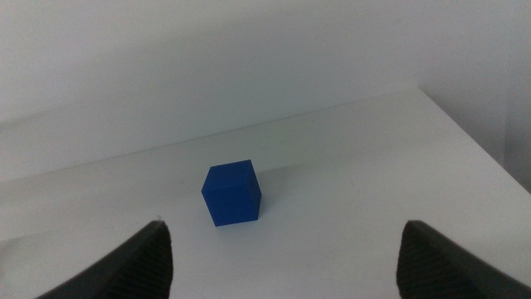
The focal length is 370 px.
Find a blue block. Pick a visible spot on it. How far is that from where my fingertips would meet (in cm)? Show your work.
Where the fingertips would meet: at (286, 248), depth ≈ 11.9 cm
Blue block: at (231, 192), depth ≈ 39.9 cm
Forward = object depth − fingertip depth = 39.9 − 11.9 = 28.0 cm
Right of the fingertips ≈ -4.3 cm
Down from the fingertips ≈ 1.5 cm
Straight-line distance = √(forward² + right² + down²) = √(28.0² + (-4.3)² + 1.5²) = 28.4 cm
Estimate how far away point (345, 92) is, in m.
0.630
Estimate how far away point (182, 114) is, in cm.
65.3
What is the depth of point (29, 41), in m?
0.591
